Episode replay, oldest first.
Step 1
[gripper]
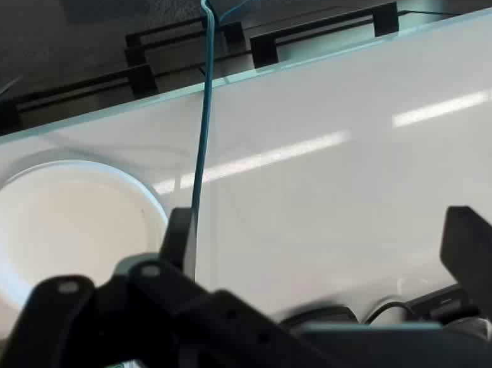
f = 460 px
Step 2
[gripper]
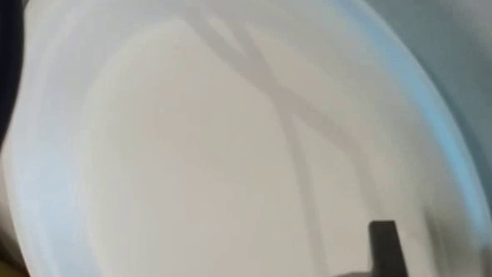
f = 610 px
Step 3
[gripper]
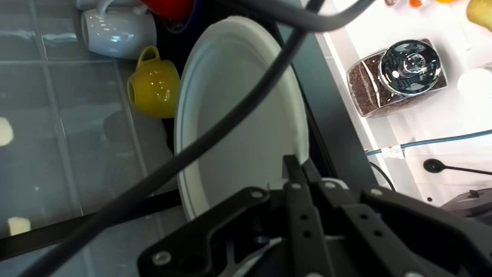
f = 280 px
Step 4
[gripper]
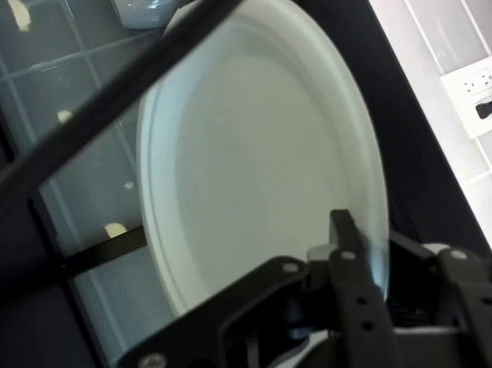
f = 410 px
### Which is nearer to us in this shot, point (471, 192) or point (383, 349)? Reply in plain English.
Point (383, 349) is the nearer one.

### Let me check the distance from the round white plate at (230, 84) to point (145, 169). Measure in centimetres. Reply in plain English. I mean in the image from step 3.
Around 32.8 cm, point to point.

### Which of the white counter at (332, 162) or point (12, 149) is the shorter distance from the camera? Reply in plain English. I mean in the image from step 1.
Point (12, 149), I think.

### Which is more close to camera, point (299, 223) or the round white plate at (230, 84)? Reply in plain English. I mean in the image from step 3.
Point (299, 223) is the nearer one.

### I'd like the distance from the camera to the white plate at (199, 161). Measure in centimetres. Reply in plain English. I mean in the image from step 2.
Roughly 22.4 cm.

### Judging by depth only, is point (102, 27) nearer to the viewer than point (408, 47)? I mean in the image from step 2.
no

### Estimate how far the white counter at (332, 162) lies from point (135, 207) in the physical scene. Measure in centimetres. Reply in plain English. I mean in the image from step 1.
My estimate is 25.4 cm.

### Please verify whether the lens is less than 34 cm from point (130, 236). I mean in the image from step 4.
no

